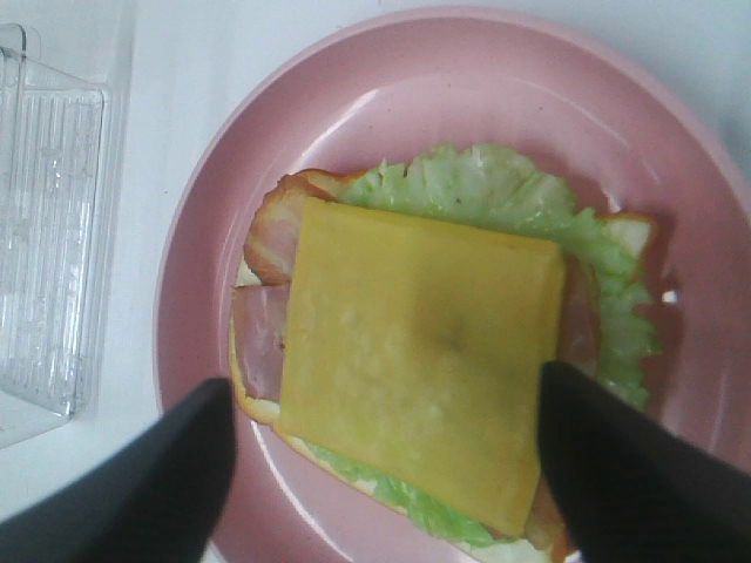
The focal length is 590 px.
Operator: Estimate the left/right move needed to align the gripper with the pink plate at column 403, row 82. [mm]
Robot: right: 11
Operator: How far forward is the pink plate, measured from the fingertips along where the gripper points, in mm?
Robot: 102
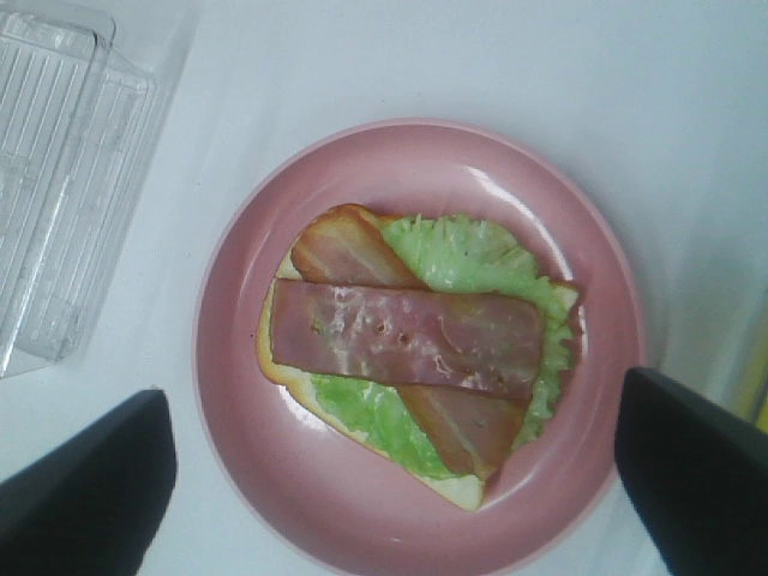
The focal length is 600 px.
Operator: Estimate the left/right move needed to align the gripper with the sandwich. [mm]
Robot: right: 17
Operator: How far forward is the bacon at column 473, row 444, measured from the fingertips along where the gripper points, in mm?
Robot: 109
